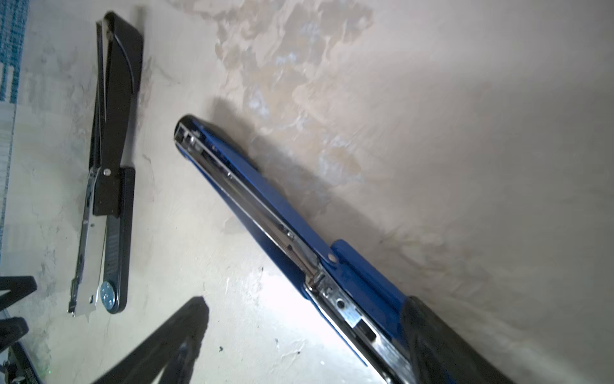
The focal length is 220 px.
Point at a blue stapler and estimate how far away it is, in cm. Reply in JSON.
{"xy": [265, 205], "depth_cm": 13.1}
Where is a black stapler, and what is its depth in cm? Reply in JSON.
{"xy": [113, 199], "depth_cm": 22.3}
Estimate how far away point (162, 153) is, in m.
0.21
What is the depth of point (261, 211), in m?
0.13
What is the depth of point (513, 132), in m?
0.10
